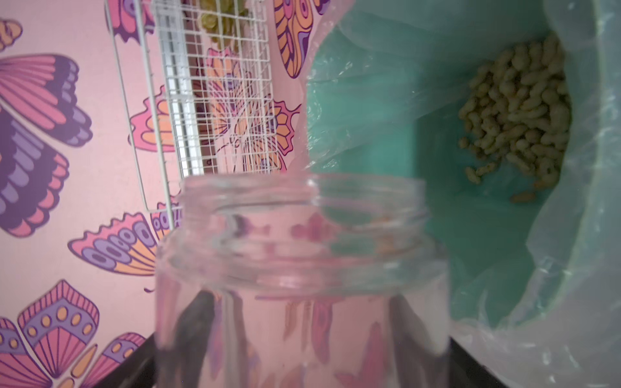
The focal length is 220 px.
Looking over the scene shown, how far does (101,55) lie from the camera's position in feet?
0.919

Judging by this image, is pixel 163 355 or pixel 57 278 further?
pixel 57 278

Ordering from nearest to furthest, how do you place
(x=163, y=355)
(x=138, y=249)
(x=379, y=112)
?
(x=163, y=355) < (x=379, y=112) < (x=138, y=249)

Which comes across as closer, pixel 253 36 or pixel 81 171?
pixel 81 171

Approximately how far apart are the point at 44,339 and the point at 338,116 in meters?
0.466

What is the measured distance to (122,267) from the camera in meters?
0.309

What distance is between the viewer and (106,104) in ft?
0.941

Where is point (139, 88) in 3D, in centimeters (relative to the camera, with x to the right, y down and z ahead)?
(-22.1, -13.1, 30.0)

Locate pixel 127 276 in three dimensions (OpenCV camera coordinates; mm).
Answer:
(-247, 116, 312)

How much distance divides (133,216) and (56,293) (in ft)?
0.418

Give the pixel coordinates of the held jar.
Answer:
(302,268)

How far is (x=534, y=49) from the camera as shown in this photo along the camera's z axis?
0.219 m

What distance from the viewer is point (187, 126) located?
28.9cm

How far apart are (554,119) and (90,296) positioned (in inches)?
23.64

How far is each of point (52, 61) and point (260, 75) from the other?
255mm

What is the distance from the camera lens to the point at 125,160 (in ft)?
0.983

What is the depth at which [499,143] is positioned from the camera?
28.6 centimetres

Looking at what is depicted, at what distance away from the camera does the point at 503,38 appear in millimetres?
209
